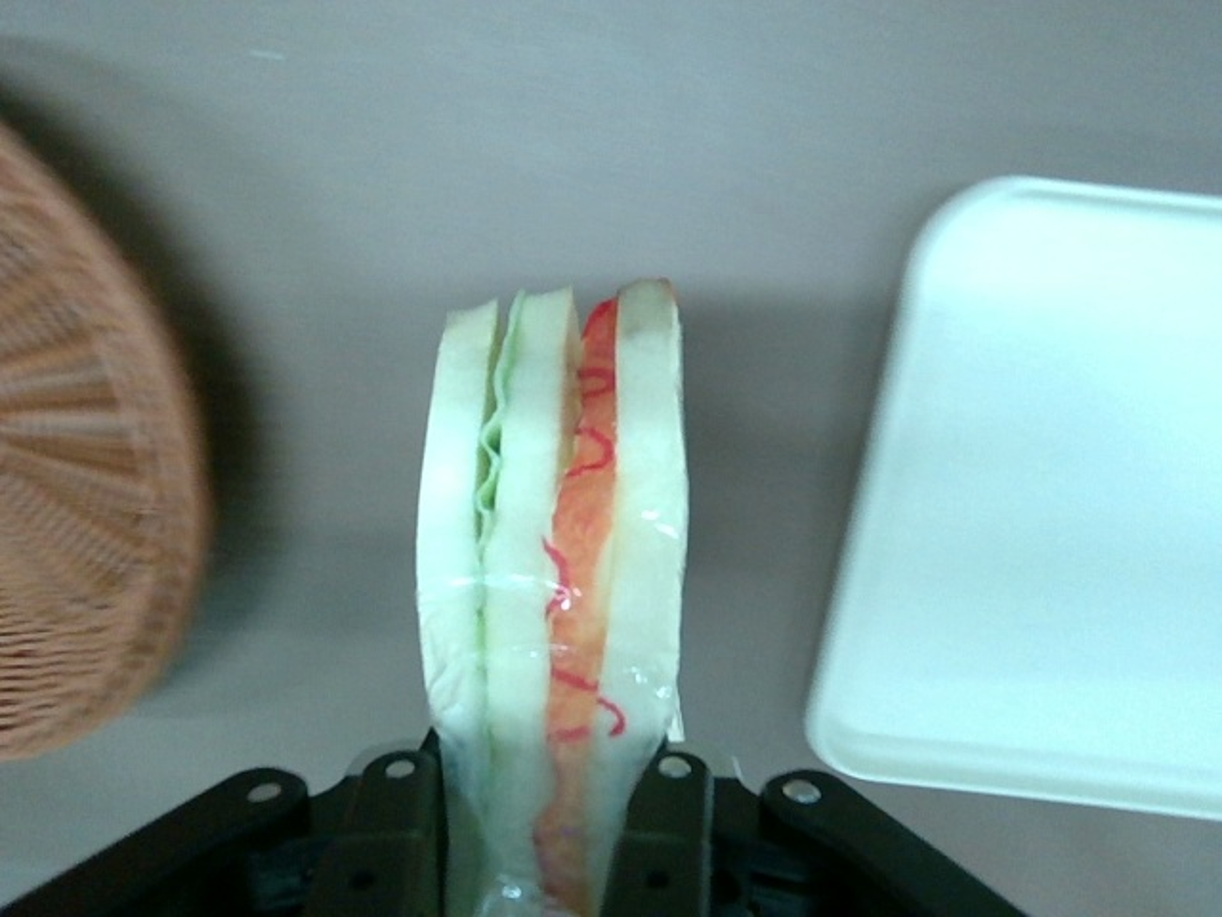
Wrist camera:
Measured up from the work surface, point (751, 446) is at 0.0 inches.
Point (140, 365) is 2.0 inches above the work surface.
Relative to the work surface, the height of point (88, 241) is 2.0 inches.
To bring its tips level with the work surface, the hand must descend 6.2 inches.
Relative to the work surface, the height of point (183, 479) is 2.0 inches.
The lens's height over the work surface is 11.5 inches.
